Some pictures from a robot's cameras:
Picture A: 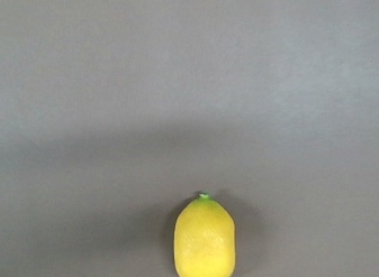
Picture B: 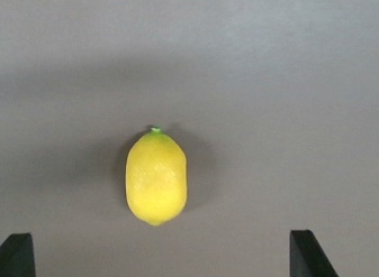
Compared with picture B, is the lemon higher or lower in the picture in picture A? Lower
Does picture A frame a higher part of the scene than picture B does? Yes
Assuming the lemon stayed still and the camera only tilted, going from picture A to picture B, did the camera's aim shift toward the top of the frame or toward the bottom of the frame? Toward the bottom of the frame
